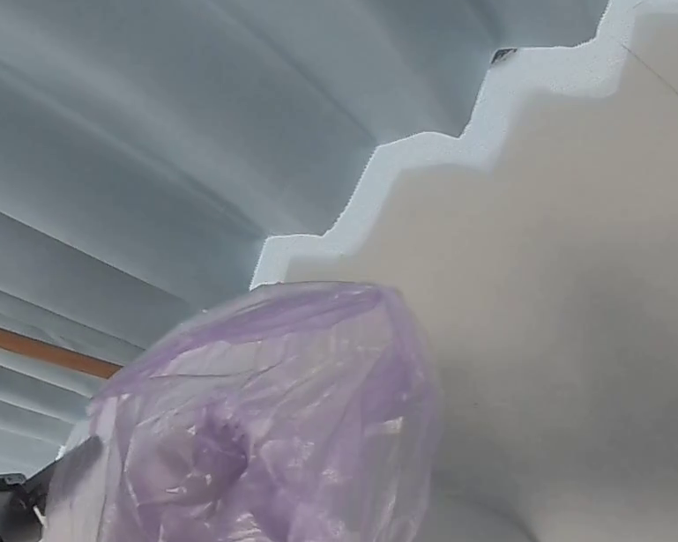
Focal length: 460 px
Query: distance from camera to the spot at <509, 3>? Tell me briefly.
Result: Roughly 45.6 cm from the viewpoint.
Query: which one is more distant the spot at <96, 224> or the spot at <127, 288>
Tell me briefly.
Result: It's the spot at <127, 288>.
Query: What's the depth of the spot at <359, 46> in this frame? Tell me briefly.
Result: Looks like 46.3 cm.
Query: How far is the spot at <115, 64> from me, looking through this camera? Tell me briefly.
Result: Roughly 44.7 cm.
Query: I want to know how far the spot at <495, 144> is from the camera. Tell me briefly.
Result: About 51.4 cm.
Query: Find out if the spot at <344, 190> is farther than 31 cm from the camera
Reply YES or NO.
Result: YES
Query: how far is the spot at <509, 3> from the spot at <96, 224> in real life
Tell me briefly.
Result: My estimate is 55.2 cm.
